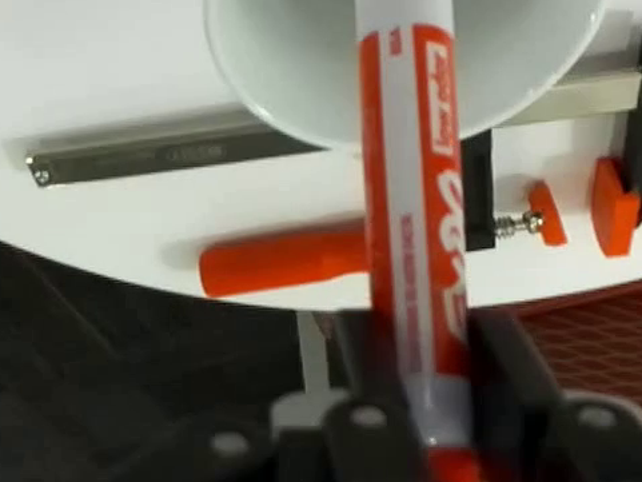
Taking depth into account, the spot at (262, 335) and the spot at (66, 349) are 36.4cm apart.
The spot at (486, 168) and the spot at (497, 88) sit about 12.9cm from each other.
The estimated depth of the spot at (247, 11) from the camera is 24.9cm.
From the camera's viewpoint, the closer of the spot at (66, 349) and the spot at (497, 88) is the spot at (497, 88).
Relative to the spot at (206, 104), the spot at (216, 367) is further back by 150.3cm.
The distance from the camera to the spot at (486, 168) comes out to 38.9cm.
